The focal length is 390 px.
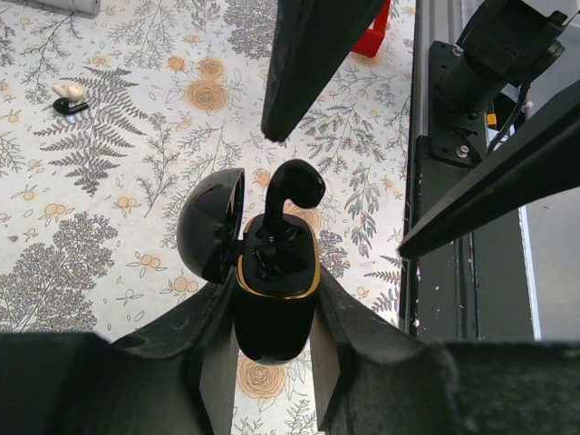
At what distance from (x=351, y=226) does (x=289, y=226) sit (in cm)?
27.4

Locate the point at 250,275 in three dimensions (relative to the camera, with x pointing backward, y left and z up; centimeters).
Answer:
(-10.1, 1.0, -1.5)

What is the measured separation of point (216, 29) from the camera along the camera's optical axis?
1.550 ft

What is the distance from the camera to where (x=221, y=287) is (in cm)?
11.0

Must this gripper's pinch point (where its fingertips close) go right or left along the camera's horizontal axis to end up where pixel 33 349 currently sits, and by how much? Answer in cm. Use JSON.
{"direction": "left", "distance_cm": 1.6}

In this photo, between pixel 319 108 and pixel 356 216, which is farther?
pixel 319 108

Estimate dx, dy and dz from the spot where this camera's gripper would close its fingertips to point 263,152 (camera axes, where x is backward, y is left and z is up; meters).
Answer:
(-0.258, 0.022, 0.088)

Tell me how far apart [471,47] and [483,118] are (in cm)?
10.9

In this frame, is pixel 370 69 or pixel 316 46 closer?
pixel 316 46

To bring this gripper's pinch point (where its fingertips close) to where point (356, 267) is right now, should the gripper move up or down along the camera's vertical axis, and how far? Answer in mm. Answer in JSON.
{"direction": "down", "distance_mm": 27}

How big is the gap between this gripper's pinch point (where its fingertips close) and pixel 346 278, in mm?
226

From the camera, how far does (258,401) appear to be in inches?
11.88

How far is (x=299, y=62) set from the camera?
0.318 ft

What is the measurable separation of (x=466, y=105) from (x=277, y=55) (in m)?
0.436

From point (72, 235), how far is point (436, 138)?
1.288 feet

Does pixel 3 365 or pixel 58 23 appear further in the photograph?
pixel 58 23

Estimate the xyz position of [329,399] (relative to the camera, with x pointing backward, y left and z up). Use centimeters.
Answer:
(-8.3, -0.8, -3.9)

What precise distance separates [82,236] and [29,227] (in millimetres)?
45

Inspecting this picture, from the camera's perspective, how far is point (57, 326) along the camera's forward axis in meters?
0.294

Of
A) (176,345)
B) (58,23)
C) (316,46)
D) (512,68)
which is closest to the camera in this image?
(176,345)

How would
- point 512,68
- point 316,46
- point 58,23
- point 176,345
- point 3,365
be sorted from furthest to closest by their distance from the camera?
point 58,23 → point 512,68 → point 316,46 → point 176,345 → point 3,365

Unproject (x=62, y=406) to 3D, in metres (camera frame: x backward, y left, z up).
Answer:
(-0.033, 0.020, -0.016)

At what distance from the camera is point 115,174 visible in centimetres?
36.0

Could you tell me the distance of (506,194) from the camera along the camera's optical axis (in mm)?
80

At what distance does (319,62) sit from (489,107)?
50.0 centimetres

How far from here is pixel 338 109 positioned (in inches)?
17.94

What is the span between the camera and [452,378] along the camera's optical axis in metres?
0.033
